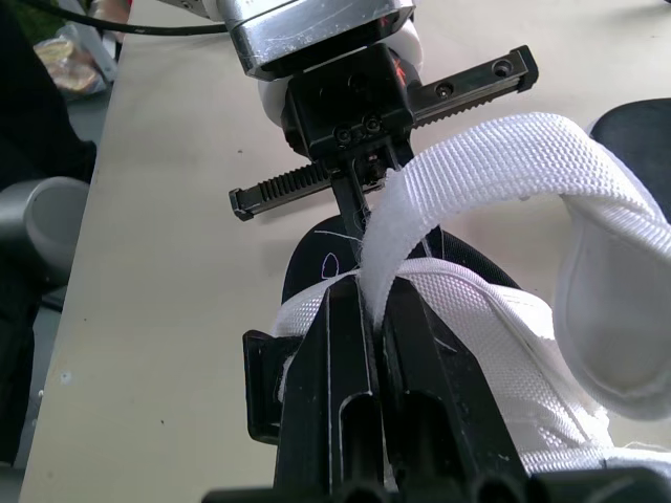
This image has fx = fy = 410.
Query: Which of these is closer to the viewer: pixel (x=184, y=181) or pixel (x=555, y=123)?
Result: Pixel (x=555, y=123)
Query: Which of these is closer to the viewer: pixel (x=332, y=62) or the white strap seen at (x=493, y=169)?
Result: The white strap seen at (x=493, y=169)
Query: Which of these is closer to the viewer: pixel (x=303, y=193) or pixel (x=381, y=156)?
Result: Pixel (x=381, y=156)
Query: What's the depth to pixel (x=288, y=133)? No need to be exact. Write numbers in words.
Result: Fourteen centimetres
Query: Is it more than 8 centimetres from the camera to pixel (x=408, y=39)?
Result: Yes
